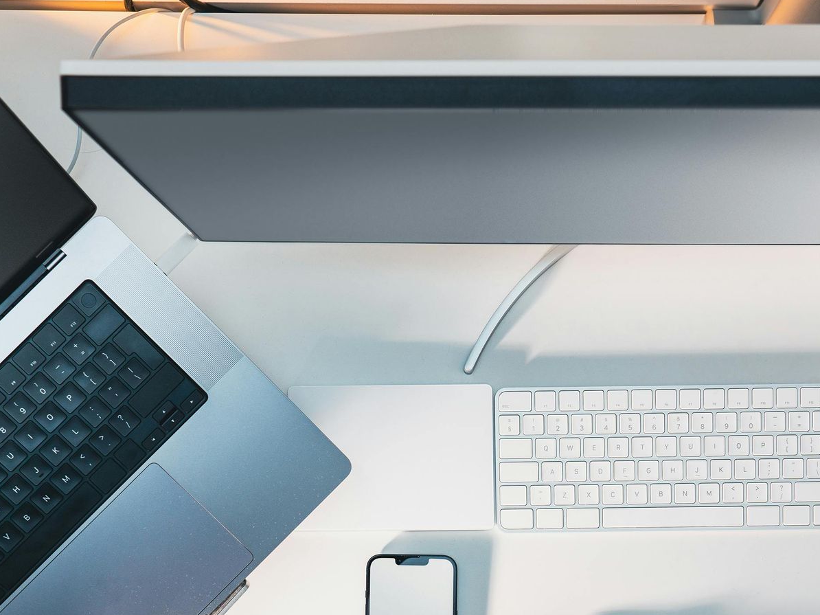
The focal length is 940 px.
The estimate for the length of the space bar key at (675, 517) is 0.115 metres.
